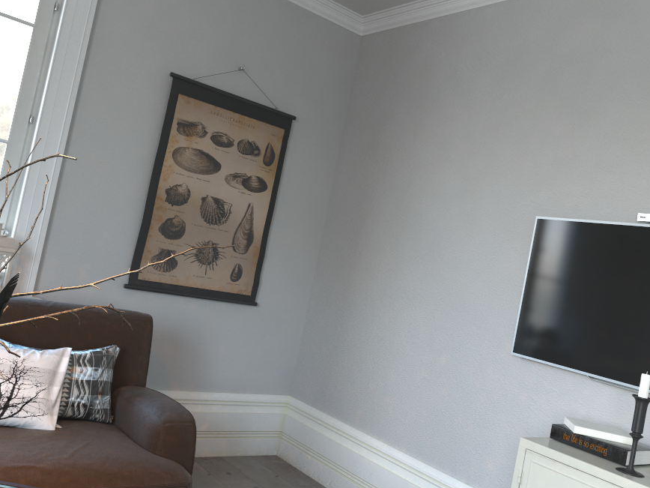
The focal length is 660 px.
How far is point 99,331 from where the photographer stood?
2780 mm

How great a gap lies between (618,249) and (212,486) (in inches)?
87.3

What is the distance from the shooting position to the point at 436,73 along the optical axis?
3.58 meters

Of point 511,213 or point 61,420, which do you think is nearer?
point 61,420

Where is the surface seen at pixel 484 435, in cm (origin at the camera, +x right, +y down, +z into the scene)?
(71, 85, 292)

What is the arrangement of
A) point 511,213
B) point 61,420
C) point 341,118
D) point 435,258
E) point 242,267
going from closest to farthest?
point 61,420, point 511,213, point 435,258, point 242,267, point 341,118

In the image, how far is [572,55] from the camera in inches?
114

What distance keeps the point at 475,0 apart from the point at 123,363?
2.47 metres

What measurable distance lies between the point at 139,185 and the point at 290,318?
4.03 ft

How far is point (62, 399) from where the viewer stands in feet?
8.16

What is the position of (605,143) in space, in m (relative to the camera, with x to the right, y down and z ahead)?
(1.16, -0.41, 2.69)

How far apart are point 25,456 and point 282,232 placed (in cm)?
214

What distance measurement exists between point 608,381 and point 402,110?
1910mm

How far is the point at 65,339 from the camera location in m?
2.69

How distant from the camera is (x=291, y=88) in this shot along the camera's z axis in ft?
12.9

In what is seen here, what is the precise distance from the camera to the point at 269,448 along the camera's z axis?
4023mm

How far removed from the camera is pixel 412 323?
3393 millimetres

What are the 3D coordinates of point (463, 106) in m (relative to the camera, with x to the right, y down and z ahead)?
(0.71, -0.71, 3.38)

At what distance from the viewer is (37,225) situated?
3163 mm

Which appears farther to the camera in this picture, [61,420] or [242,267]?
[242,267]

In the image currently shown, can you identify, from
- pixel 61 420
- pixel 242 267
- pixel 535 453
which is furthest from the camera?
pixel 242 267

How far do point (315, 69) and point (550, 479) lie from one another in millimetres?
2753

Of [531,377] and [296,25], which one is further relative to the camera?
[296,25]
